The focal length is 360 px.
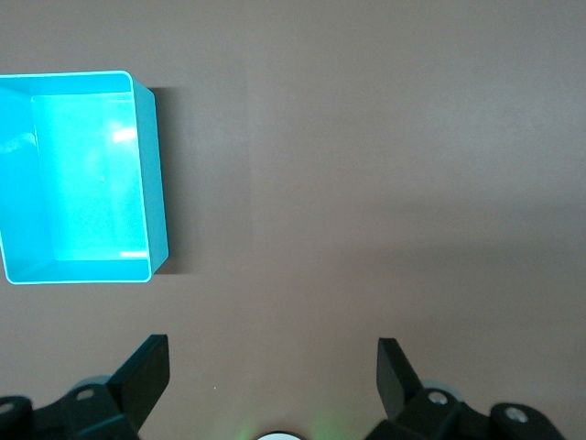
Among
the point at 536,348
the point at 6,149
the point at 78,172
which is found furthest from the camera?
the point at 536,348

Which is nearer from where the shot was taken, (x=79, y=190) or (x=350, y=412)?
(x=79, y=190)

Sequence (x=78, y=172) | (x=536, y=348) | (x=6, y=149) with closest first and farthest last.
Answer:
(x=6, y=149), (x=78, y=172), (x=536, y=348)

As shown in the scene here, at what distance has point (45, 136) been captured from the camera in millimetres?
625

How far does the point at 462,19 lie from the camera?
0.575m

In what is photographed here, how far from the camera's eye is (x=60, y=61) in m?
0.602

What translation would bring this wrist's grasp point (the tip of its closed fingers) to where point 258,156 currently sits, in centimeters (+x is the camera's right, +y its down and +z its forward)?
(-5.5, -18.1, 45.9)

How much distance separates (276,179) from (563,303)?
22.95 inches

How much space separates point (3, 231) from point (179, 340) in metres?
0.347

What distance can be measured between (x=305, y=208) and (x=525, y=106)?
412 mm

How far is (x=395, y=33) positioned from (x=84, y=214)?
2.073 ft

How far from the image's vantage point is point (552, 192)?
622 mm

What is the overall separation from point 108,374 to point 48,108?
0.516 metres

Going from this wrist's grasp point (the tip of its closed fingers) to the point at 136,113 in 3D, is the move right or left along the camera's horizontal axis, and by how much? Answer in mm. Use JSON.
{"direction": "left", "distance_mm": 228}

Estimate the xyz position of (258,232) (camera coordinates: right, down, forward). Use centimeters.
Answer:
(-6.8, 1.5, 64.8)

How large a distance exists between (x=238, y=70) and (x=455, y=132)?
0.386m

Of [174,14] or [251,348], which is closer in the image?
[174,14]

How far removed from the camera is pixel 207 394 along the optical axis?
713 mm

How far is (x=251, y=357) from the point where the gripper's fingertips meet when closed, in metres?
0.572

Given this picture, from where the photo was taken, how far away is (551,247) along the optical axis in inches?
25.20

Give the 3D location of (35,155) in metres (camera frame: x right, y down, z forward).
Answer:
(-0.463, -0.122, 0.624)

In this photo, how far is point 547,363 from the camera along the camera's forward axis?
682mm

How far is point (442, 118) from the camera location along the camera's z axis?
1.981ft

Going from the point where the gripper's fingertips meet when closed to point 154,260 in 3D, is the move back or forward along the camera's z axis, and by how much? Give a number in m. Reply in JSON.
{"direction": "forward", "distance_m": 0.422}

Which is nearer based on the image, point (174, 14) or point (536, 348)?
point (174, 14)

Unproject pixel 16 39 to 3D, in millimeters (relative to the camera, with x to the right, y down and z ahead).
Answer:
(-471, -311, 597)

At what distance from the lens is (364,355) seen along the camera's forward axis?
0.688 meters
